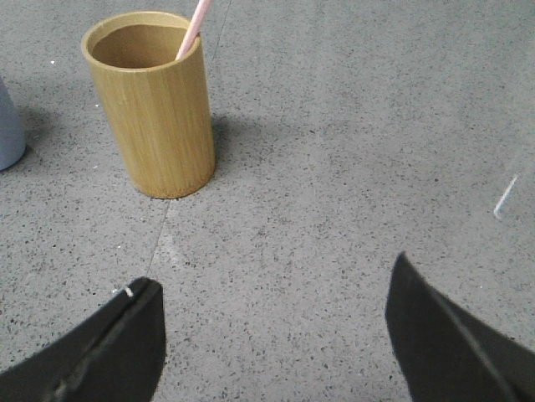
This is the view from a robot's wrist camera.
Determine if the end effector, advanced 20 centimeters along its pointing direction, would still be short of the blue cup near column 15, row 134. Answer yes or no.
Yes.
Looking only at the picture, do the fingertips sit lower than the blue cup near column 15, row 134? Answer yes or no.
Yes.
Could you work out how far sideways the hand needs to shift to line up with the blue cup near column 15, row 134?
Left by 9.2 inches.
